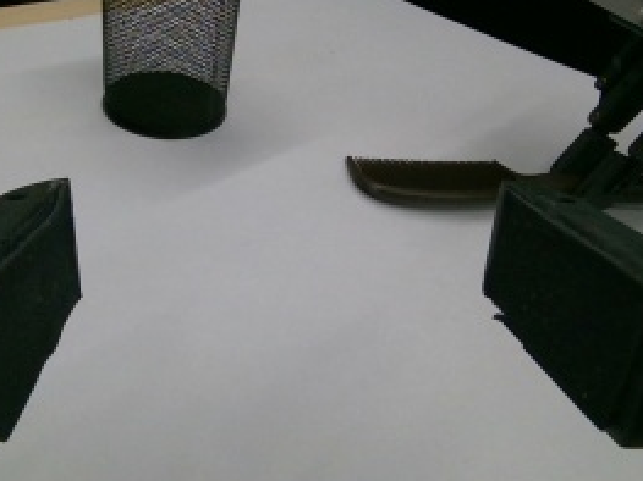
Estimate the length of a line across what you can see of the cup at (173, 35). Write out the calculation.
Physical span ~ 7.5 cm
Edges: (103, 35), (233, 35)
Span in pixels = 233 - 103 = 130 px
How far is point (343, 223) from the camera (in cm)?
29.2
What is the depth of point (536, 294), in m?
0.090
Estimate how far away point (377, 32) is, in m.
0.549
